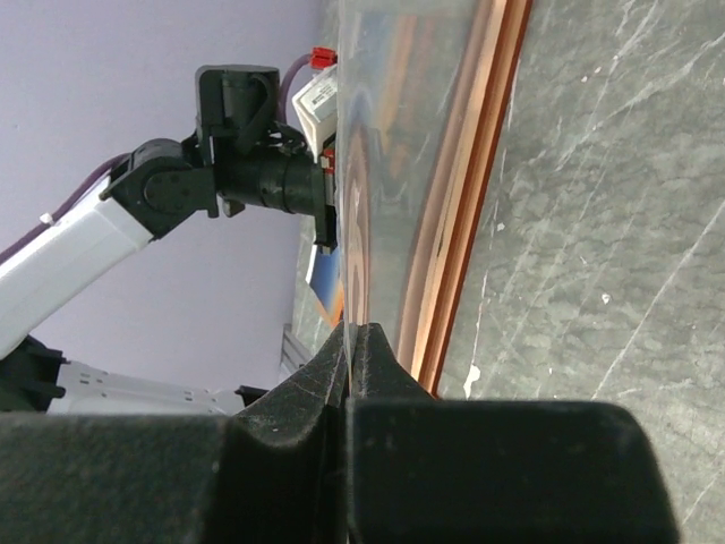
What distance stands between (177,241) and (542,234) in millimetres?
619

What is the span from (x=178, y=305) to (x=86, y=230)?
433mm

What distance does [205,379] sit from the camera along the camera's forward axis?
2.872 ft

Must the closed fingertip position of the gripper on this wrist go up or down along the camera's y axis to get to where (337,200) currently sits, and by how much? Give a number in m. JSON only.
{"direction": "up", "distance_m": 0.079}

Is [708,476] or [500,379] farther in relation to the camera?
[500,379]

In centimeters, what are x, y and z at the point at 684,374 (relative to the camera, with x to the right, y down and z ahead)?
(17.2, 5.5, 25.4)

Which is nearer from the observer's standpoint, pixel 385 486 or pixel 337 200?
pixel 385 486

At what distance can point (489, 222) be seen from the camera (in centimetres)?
40.2

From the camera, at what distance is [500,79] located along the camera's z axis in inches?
15.09

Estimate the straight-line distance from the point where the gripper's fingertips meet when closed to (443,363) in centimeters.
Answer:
32.4

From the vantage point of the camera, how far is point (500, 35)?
0.37m

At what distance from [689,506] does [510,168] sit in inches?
9.84

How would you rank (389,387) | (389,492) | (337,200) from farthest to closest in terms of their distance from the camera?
(337,200) > (389,387) > (389,492)

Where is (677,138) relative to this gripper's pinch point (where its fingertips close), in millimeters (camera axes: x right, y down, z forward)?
(173, -91, 111)

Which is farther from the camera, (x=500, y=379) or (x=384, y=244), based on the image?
(x=384, y=244)

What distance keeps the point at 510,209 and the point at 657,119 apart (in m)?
0.13

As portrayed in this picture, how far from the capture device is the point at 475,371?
41.5 centimetres

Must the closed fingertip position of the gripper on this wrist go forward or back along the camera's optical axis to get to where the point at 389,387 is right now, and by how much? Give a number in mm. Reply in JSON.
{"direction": "back", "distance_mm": 59}

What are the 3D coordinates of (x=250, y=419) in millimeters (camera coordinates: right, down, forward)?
(-17, 22, 75)

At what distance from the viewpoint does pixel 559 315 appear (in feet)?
1.09

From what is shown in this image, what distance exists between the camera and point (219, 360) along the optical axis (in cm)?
87.6

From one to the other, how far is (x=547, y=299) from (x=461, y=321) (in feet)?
0.34

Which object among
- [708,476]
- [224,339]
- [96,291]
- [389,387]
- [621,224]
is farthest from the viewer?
[224,339]

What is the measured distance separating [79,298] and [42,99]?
0.947 ft

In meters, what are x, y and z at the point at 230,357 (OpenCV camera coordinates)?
(-0.234, 0.152, 0.883)

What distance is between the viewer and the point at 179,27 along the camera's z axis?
73.7 cm

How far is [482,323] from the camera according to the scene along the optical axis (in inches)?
16.08
